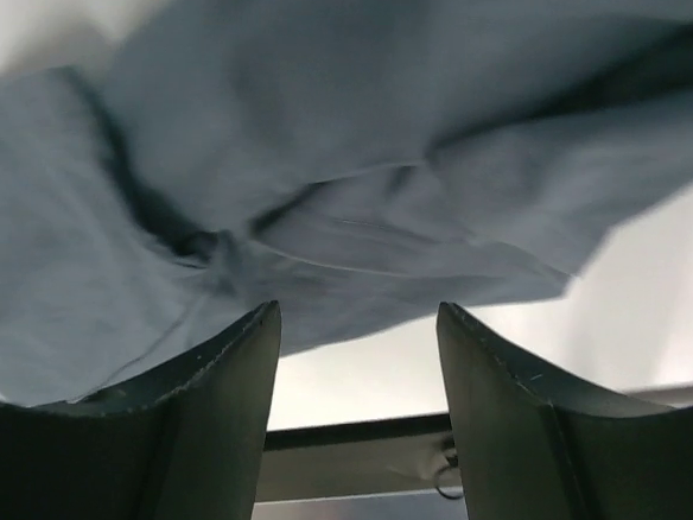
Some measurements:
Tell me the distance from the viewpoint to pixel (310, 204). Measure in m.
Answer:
0.215
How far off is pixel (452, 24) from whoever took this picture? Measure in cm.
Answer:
15.9
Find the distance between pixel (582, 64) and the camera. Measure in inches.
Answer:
6.8
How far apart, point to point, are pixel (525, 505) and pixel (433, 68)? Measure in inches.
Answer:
5.7
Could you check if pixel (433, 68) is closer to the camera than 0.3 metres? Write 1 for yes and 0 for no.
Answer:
1
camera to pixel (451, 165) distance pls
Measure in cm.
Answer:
19.6
